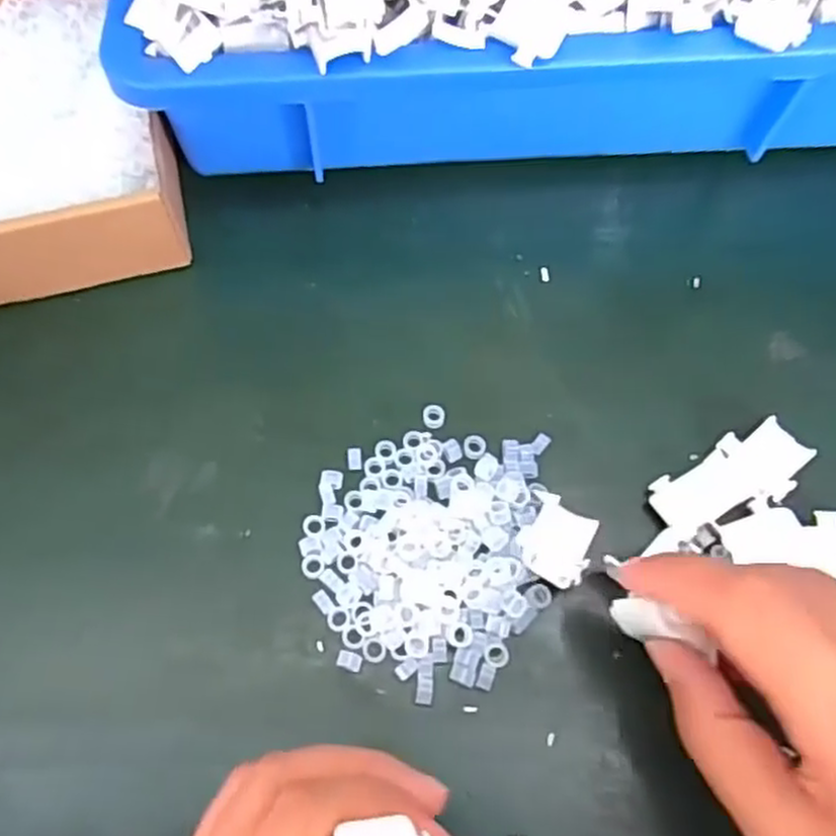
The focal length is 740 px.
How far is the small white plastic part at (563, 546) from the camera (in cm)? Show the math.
Edge pixels: (559, 496), (529, 569)
Physical size: about 3.0 cm
Apparent size = sqrt((559 - 529)^2 + (569 - 496)^2) = 79 px
Depth = focal length * physical size / apparent size = 740 * 3.0 / 79 = 28.1 cm
